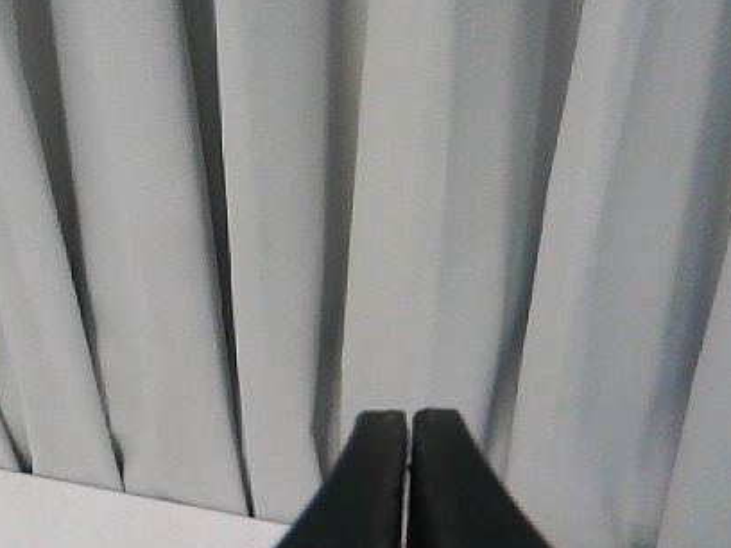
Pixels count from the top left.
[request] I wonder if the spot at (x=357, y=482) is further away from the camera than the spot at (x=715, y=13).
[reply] no
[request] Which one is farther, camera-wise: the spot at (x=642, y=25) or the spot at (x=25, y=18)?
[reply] the spot at (x=25, y=18)
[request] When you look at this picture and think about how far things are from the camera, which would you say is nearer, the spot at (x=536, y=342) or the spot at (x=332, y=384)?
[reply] the spot at (x=536, y=342)
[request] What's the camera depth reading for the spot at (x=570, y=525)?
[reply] 660 mm
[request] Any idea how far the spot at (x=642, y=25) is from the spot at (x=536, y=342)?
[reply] 218 mm
